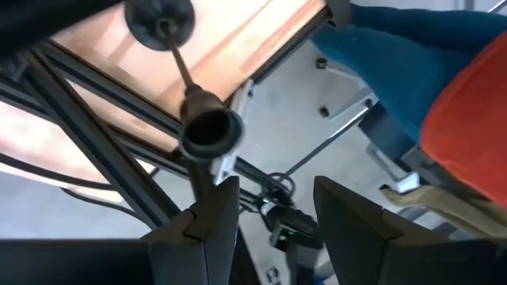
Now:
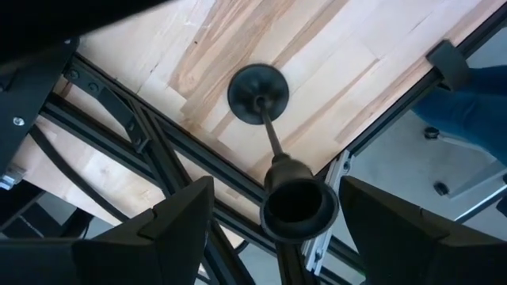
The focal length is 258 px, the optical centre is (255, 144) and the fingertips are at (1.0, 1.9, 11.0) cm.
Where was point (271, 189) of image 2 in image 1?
[187, 119]
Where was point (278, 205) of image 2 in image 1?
[194, 132]
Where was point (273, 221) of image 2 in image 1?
[190, 146]
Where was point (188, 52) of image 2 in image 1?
out of view
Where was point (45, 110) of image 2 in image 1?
out of view
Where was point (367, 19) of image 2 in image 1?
out of view
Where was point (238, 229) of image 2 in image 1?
[149, 158]
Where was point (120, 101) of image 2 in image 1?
out of view
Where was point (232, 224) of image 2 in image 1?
[143, 154]
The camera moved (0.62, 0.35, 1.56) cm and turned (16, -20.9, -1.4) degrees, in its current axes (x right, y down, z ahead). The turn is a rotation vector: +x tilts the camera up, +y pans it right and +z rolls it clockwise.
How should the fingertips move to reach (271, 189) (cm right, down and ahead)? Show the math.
In image 1: (187, 119)
Lens distortion: small
Corrected for the turn = (187, 119) rotated by (-16, 20.9, 1.4) degrees = (283, 192)
Disparity in x = 283 - 271 = 12 px
Pixels from centre = 283 - 255 = 28 px
Depth = (focal length * move right - pixels from centre * move ahead) / disparity = (258 * 0.62 - 28 * 1.56) / 12 = (159.96 - 43.68) / 12 = 116.28 / 12 = 9.7 cm
Right of the camera = (x - centre x) * depth / focal length = (271 - 255) * 9.7 / 258 = 0.6 cm
Down from the camera = (y - centre y) * depth / focal length = (189 - 144) * 9.7 / 258 = 1.7 cm
Offset = (right, down, depth) - fingertips = (0.6, 1.7, 9.7) - (1.0, 1.9, 11.0) = (-0.4, -0.2, -1.3) cm
Would closing now pinch that exact spot? yes
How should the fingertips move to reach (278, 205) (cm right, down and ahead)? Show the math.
In image 1: (194, 132)
Lens distortion: small
Corrected for the turn = (194, 132) rotated by (-16, 20.9, 1.4) degrees = (289, 205)
Disparity in x = 289 - 278 = 11 px
Pixels from centre = 289 - 255 = 34 px
Depth = (focal length * move right - pixels from centre * move ahead) / disparity = (258 * 0.62 - 34 * 1.56) / 11 = (159.96 - 53.04) / 11 = 106.92 / 11 = 9.7 cm
Right of the camera = (x - centre x) * depth / focal length = (278 - 255) * 9.7 / 258 = 0.9 cm
Down from the camera = (y - centre y) * depth / focal length = (205 - 144) * 9.7 / 258 = 2.3 cm
Offset = (right, down, depth) - fingertips = (0.9, 2.3, 9.7) - (1.0, 1.9, 11.0) = (-0.1, 0.4, -1.3) cm
Would closing now pinch that exact spot? yes
